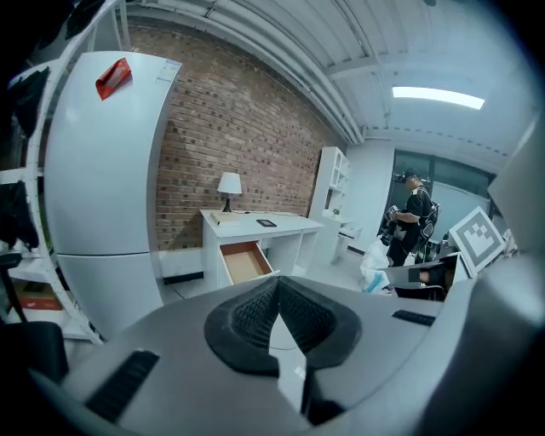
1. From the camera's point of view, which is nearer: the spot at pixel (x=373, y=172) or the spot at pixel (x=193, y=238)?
The spot at pixel (x=193, y=238).
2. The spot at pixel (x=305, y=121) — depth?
164 centimetres.
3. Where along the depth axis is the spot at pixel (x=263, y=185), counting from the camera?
151 centimetres.
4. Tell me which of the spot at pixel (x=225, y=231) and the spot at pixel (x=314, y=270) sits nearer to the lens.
The spot at pixel (x=225, y=231).
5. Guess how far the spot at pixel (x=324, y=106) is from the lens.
160 centimetres.
